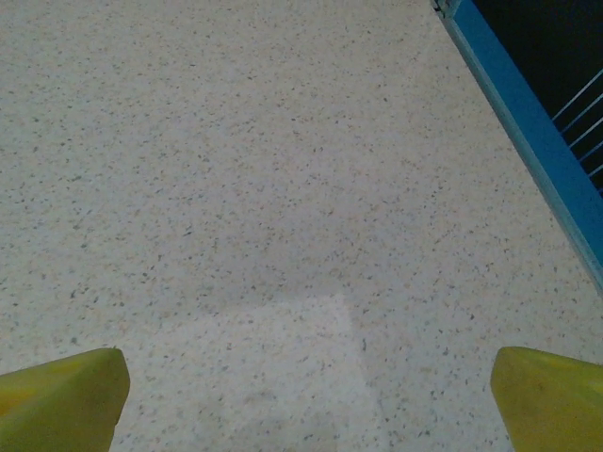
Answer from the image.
Input: delta depth the spot at pixel (82,132) vs the spot at pixel (48,332), in centimetres? Tell me briefly.
Output: Roughly 7.4 centimetres.
Input: delta depth the spot at pixel (49,25) vs the spot at pixel (504,260), in centimetres? Tell me briefly.
Output: Roughly 6.7 centimetres.
Input: delta depth the spot at pixel (188,25) vs the spot at pixel (587,357), in centimetres? Tell me briefly.
Output: Roughly 12.0 centimetres.
Input: delta depth the blue rail near (528,151) vs the spot at pixel (61,403), in centimetres? Tell me briefly.
Output: Roughly 30.8 centimetres.
